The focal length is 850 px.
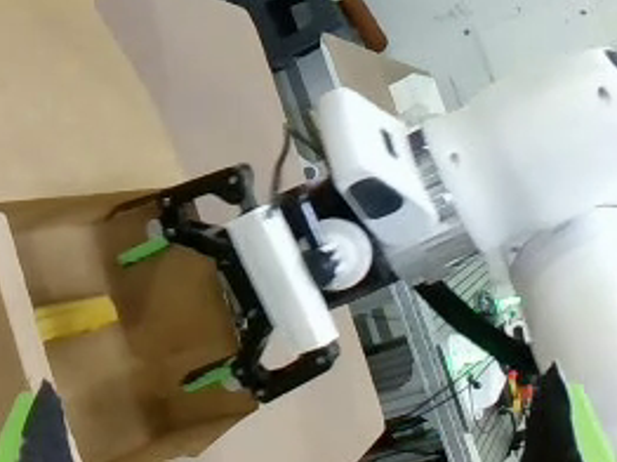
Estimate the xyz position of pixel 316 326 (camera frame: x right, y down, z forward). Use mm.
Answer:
(4, 48, 428)

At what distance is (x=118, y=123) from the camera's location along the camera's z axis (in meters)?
0.60

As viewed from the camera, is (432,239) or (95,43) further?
(95,43)

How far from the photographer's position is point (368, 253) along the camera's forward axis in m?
0.47

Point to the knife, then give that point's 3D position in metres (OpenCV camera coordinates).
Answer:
(78, 314), at (-0.165, 0.062, 0.601)

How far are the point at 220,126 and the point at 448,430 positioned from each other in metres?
1.25

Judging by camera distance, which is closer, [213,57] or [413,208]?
[413,208]

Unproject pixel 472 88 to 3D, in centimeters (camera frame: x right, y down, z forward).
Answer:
(66.8, -56.7, 338.1)

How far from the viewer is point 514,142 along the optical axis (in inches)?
17.82

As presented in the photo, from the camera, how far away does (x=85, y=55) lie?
60.3 centimetres

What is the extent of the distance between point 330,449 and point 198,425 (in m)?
0.31

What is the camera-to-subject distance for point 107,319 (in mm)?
632

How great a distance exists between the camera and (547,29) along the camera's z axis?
10.649 feet

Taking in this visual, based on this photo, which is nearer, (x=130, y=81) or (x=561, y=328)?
(x=561, y=328)

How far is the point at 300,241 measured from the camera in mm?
447

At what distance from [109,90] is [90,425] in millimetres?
245

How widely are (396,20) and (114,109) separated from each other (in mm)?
2985

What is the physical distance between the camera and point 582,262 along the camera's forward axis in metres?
0.48

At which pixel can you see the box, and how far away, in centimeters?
(1, 272), 43.6 centimeters
